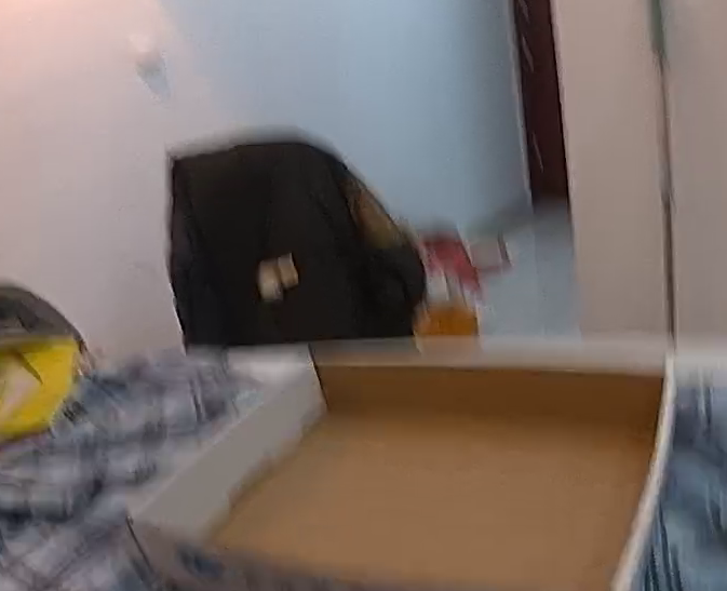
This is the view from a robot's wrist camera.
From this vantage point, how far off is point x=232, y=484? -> around 0.38 meters
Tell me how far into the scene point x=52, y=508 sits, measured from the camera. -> around 0.41 meters
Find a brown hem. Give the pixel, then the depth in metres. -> not in this picture
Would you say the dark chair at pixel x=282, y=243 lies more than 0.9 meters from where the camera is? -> yep
